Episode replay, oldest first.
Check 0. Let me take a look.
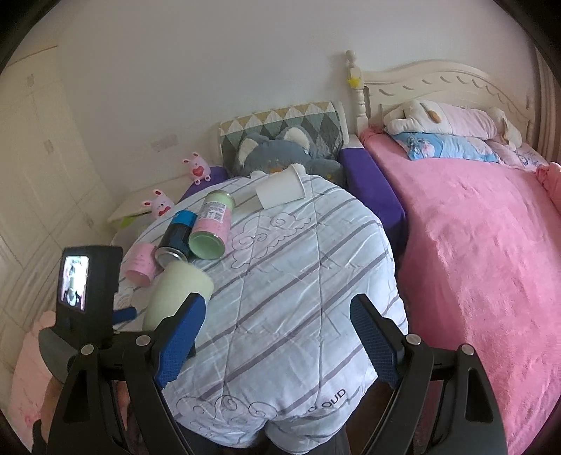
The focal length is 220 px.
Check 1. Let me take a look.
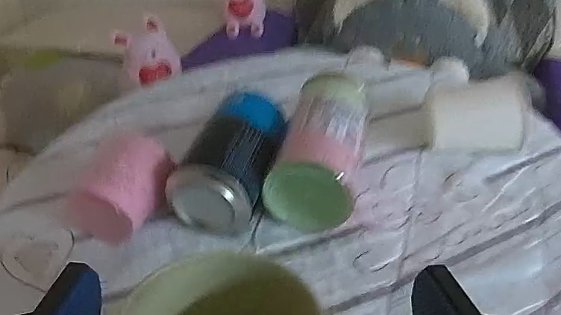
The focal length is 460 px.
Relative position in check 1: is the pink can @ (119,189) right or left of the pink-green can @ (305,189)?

Left.

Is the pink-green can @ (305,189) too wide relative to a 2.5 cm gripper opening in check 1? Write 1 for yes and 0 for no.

1

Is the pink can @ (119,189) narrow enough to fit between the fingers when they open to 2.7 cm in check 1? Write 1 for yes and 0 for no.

0

